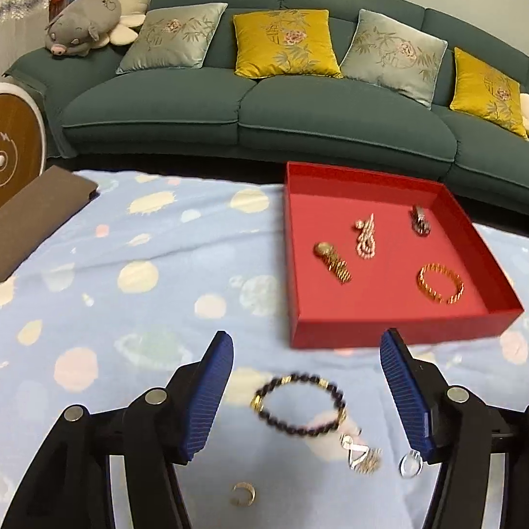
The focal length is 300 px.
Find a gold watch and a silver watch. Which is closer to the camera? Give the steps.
Gold watch: pixel (332, 262), depth ~ 32.0 cm
Silver watch: pixel (419, 221), depth ~ 40.2 cm
Compare the depths: 32.0 < 40.2
Closer: gold watch
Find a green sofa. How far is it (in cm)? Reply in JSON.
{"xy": [307, 115], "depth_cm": 81.2}
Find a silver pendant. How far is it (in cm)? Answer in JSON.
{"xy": [359, 455], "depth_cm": 19.2}
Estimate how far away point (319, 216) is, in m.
0.385
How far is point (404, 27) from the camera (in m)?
0.975
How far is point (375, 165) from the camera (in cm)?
91.6
